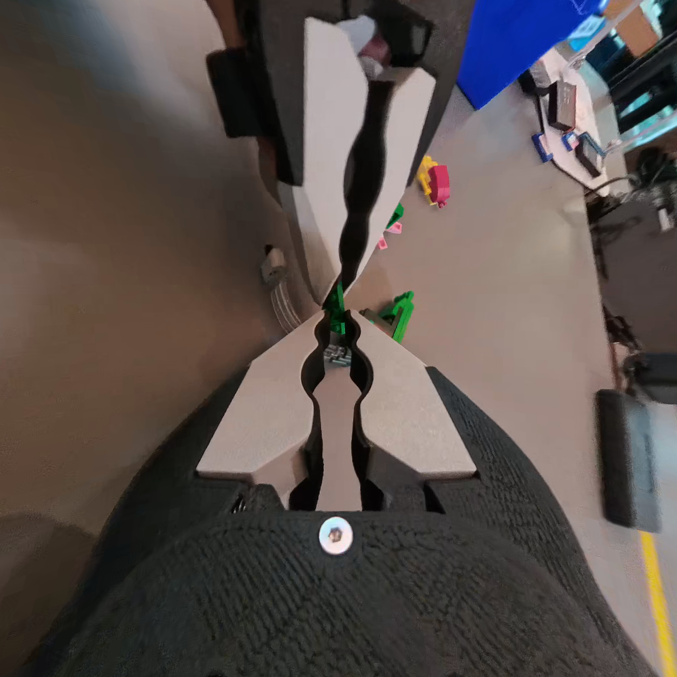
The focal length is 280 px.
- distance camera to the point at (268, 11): 0.069m
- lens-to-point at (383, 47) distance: 0.109m
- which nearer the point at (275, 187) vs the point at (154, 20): the point at (275, 187)
